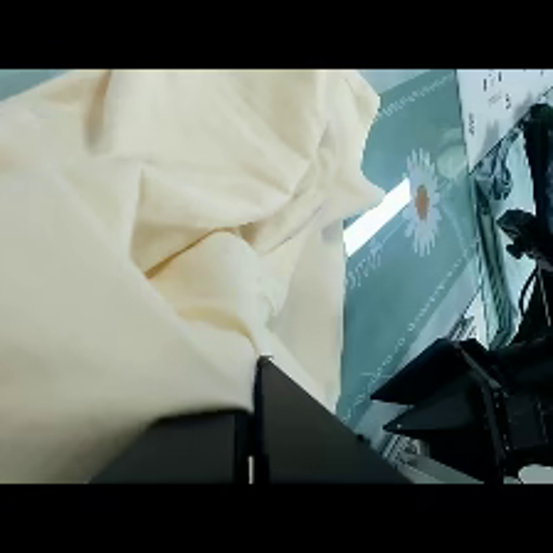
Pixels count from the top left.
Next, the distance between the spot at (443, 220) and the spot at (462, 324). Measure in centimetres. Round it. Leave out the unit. 15
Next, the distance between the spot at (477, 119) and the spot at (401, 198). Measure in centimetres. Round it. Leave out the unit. 32
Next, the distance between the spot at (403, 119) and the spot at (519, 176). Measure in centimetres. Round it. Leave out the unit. 42
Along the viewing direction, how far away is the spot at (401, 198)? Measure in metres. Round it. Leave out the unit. 0.63
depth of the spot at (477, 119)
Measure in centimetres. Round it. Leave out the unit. 85
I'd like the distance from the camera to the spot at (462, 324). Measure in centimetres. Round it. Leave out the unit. 80
